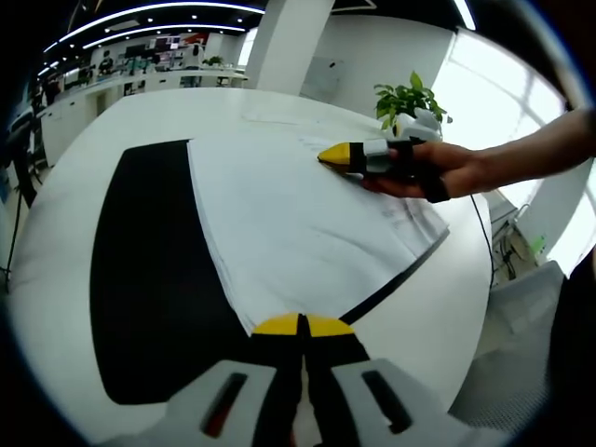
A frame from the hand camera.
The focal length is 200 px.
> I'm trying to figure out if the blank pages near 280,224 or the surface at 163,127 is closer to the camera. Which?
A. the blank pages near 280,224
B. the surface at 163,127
A
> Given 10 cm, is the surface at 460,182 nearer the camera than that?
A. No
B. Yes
A
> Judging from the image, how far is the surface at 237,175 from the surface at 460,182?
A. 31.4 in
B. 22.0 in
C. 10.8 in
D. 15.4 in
C
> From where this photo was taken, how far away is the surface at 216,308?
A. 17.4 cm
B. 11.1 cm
B
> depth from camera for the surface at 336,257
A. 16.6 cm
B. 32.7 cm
A
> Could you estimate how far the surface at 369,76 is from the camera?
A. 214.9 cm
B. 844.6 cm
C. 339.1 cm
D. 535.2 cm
A
